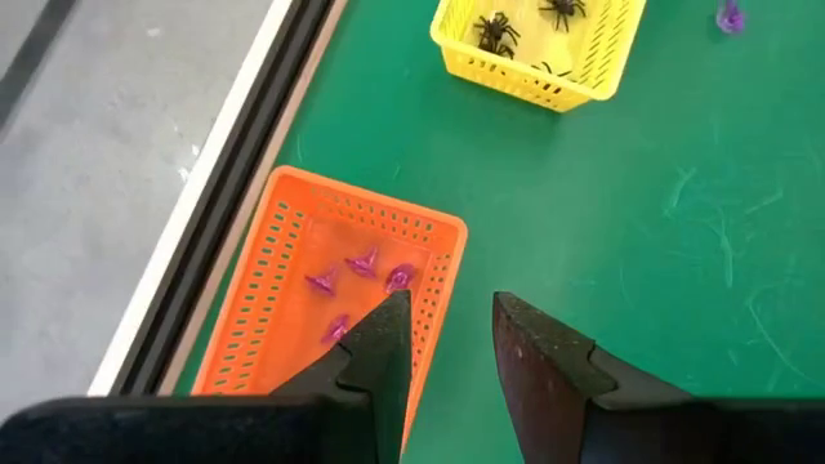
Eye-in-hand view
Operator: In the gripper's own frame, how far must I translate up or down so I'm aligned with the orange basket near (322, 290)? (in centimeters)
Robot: down by 7.1
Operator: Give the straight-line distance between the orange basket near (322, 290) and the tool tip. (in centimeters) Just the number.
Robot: 17.8
